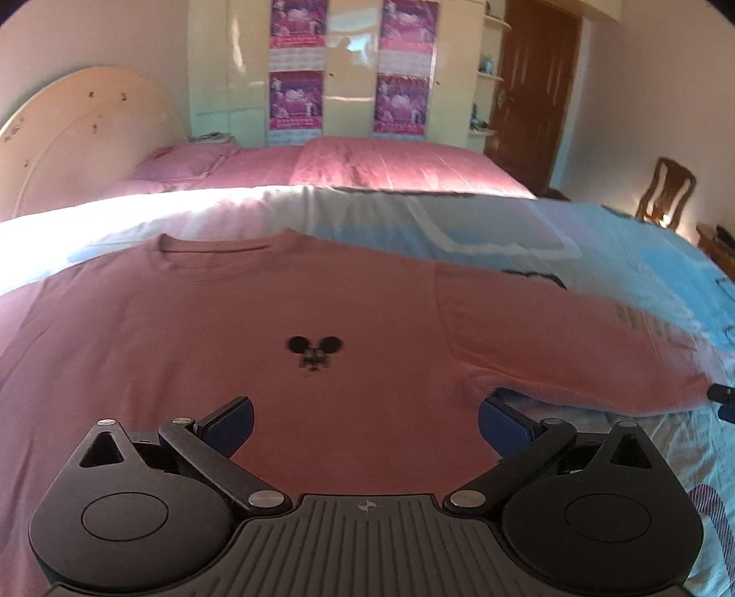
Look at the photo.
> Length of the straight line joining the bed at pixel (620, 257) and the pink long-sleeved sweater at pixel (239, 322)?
57.6 centimeters
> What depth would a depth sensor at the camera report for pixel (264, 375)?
27.1 centimeters
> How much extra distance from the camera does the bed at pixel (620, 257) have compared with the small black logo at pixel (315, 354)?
16.9 centimeters
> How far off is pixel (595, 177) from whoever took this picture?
247.8 centimeters
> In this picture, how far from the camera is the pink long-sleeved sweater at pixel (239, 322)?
31.3 centimeters
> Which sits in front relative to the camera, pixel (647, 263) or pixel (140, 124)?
pixel (647, 263)
